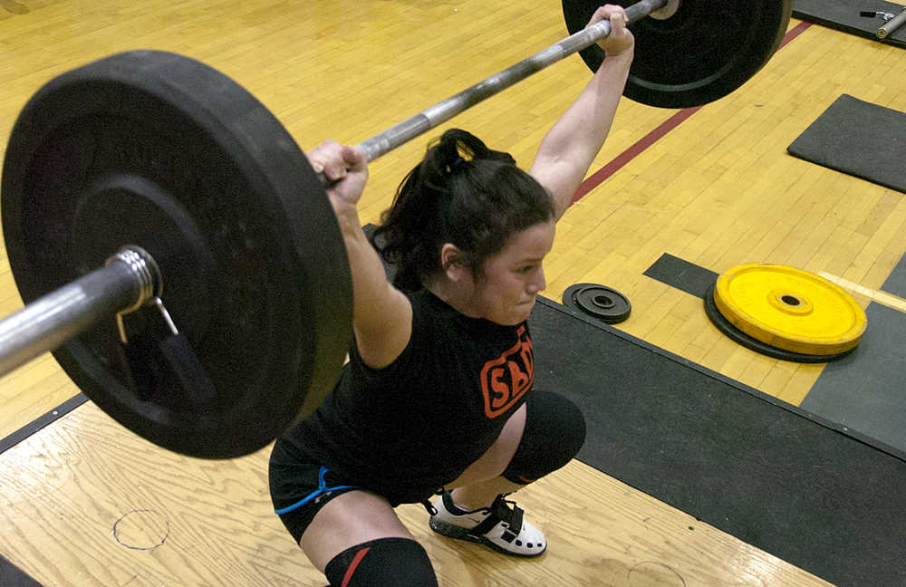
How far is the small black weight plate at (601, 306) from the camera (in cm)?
299.4
